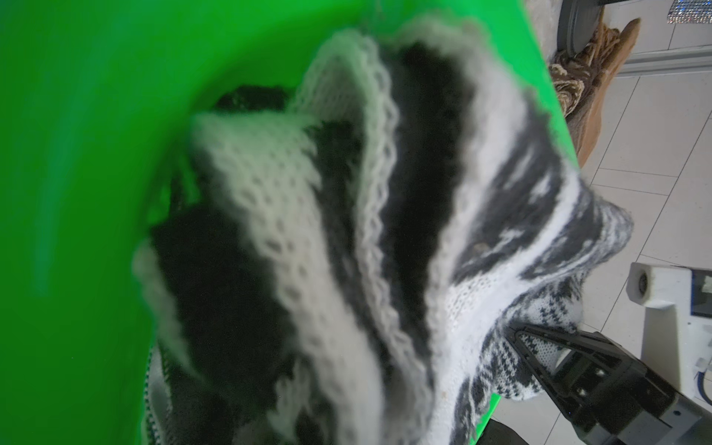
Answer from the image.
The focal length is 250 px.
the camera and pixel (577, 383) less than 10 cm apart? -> no
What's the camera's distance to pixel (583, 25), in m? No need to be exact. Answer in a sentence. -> Pixel (583, 25) lies at roughly 0.32 m from the camera.
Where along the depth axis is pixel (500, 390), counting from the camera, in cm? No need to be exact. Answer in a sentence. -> The depth of pixel (500, 390) is 24 cm.
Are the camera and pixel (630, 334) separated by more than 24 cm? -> yes
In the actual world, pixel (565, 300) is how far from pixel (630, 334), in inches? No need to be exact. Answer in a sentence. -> A straight line from pixel (565, 300) to pixel (630, 334) would be 21 in long.
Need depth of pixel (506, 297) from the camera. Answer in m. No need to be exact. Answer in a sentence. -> From the lens, pixel (506, 297) is about 0.10 m away.
